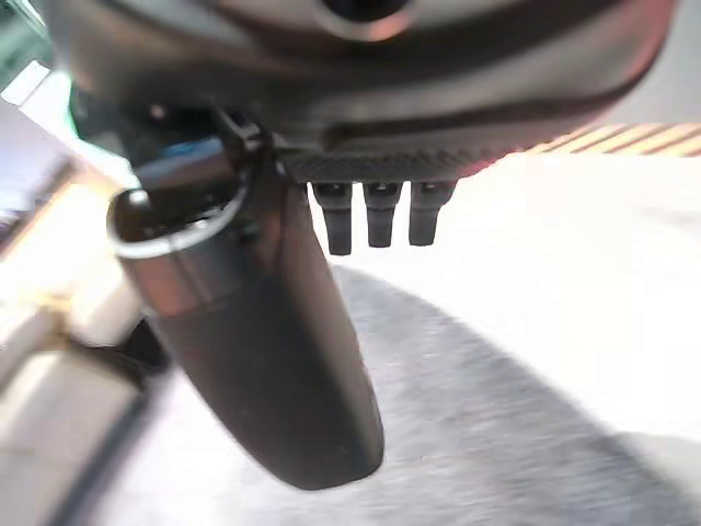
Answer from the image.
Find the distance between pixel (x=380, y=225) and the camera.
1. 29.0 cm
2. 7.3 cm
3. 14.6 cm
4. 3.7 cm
3.
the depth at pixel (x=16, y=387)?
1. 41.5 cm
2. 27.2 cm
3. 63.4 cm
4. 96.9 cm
4.
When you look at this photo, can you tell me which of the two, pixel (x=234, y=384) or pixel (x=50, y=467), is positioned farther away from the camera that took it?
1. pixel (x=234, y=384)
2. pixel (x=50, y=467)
2.
